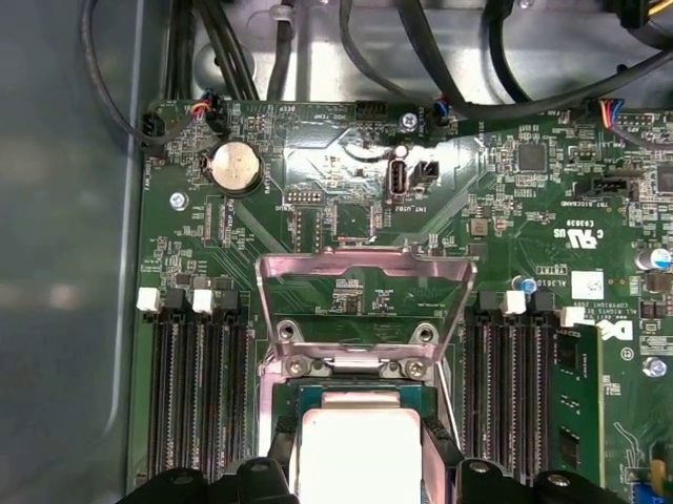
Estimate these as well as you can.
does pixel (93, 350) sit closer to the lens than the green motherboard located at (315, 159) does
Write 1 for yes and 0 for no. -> 1
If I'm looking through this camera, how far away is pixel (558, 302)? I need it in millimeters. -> Its depth is about 169 millimeters.
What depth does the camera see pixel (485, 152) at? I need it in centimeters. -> I'd estimate 17.3 centimeters.
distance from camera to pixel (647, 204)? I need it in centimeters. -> Around 17.1 centimeters.
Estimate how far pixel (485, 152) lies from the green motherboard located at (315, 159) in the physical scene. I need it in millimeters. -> Approximately 71 millimeters.
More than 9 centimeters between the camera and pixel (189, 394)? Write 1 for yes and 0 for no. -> 1
